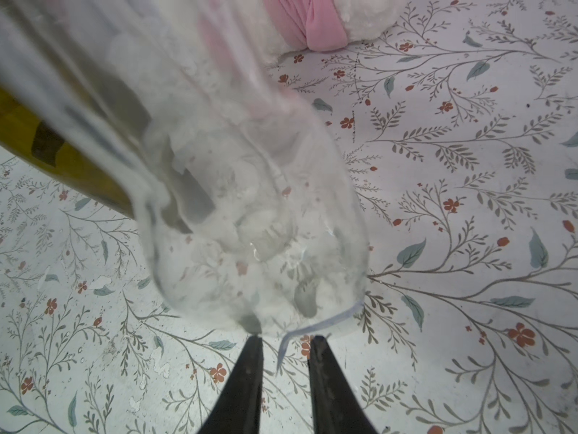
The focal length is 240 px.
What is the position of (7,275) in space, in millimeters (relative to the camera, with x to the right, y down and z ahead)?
(-406, 78, 345)

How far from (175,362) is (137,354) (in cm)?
4.8

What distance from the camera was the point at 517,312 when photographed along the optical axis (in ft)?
0.638

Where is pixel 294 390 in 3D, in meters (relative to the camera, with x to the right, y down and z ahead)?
(0.005, 0.138, 0.211)

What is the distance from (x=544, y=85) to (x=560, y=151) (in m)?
0.079

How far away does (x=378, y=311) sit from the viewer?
217mm

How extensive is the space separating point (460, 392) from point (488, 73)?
308 mm

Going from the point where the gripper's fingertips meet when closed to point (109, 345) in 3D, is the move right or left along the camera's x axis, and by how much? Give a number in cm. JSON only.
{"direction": "left", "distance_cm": 19.7}

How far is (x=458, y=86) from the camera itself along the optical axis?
28.0 centimetres

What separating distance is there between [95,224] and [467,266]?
44.8cm

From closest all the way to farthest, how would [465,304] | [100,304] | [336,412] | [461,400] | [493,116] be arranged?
[336,412], [461,400], [465,304], [493,116], [100,304]

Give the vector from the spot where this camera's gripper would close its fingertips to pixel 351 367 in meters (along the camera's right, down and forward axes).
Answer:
(0.053, 0.069, 0.111)

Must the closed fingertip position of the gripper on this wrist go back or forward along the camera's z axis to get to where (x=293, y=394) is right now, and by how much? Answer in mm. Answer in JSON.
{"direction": "forward", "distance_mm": 114}

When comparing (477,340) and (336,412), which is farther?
(477,340)

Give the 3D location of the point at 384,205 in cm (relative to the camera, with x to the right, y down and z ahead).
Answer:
(9.8, -1.2, 25.1)

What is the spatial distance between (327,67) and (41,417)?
512 mm

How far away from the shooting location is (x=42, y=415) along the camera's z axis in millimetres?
257

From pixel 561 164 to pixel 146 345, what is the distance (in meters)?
0.439

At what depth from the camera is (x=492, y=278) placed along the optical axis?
206mm

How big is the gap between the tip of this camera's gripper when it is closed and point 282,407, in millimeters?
152

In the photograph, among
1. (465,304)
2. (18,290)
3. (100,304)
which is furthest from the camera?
(18,290)

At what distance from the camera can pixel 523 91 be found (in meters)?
0.259

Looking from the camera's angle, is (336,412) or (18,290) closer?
(336,412)

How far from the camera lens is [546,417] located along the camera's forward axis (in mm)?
171

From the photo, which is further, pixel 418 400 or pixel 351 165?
pixel 351 165

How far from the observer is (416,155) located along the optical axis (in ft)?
0.859

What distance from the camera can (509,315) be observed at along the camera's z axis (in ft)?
0.639
